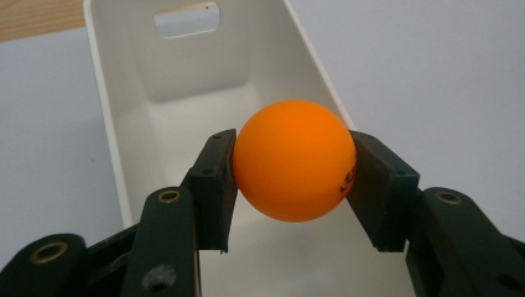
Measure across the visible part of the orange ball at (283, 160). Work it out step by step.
Actual size ~ 4.1 cm
Endpoints: (233, 160), (354, 160)
Size in pixels = 354 - 233 = 121 px
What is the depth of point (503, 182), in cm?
22.2
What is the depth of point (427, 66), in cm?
26.9
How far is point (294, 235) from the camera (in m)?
0.190
